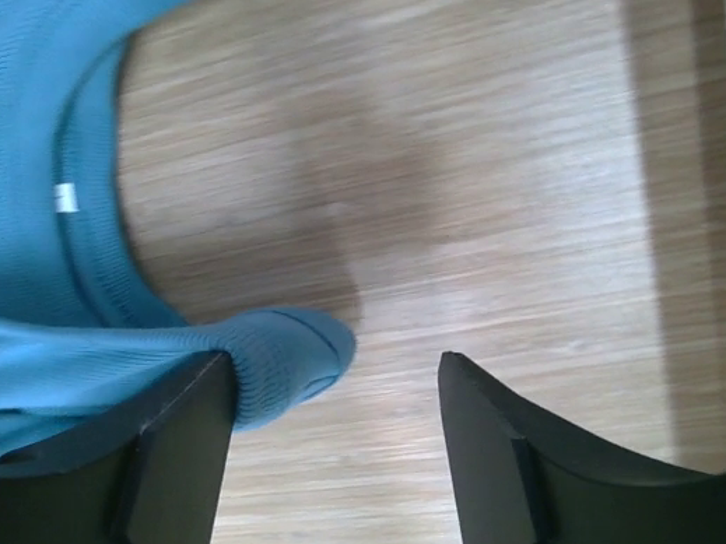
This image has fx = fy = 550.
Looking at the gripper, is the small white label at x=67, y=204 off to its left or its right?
left

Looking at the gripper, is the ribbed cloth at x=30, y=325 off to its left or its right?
left

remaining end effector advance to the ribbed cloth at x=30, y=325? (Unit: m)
0.036 m

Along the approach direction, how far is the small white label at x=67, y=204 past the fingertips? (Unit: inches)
3.0 in

